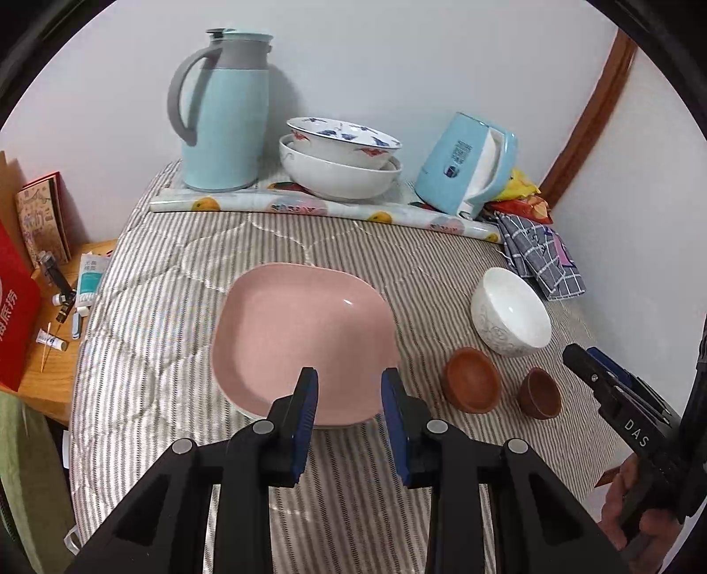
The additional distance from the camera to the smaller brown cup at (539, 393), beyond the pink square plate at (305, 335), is 37mm.
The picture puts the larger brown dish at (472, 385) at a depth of 260mm.
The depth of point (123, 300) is 209mm.
